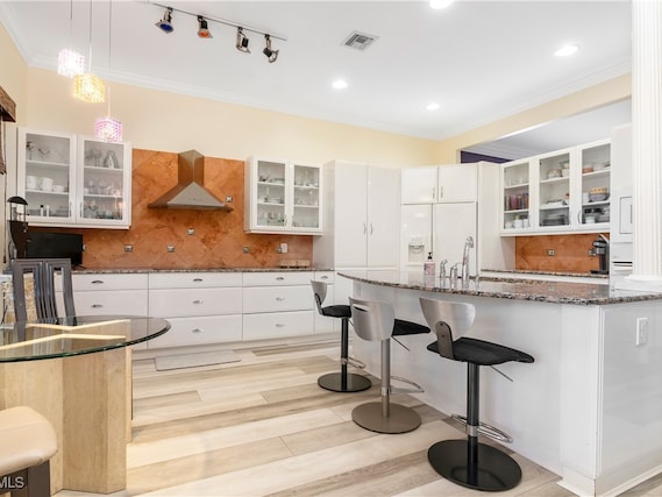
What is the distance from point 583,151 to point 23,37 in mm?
5854

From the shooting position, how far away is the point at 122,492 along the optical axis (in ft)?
5.37

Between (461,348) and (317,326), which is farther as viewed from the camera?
(317,326)

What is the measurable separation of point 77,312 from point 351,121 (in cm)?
415

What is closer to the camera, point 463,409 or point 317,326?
point 463,409

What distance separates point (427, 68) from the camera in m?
3.94

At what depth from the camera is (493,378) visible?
2.20 m

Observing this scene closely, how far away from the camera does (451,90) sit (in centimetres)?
447

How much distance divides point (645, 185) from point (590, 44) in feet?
7.18

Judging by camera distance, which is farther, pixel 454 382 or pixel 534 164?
pixel 534 164

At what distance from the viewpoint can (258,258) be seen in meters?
4.77

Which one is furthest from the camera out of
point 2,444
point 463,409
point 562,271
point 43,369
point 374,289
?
point 562,271

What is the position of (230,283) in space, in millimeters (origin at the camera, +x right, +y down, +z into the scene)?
(-1121, 390, 4043)

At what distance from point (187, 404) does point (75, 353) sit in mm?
1542

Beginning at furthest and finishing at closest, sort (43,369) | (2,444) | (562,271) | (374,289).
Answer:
(562,271), (374,289), (43,369), (2,444)

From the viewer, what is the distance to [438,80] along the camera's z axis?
423 centimetres

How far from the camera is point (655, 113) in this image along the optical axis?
2111mm

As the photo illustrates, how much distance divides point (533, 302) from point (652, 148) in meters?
1.10

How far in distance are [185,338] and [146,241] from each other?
1.24 meters

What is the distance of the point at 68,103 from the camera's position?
3.78m

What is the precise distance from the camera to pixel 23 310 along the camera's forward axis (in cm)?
202

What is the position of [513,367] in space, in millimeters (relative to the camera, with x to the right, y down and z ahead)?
(1008, 658, 2072)

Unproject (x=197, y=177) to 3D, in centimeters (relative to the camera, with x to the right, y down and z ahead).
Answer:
(-153, -81, 410)
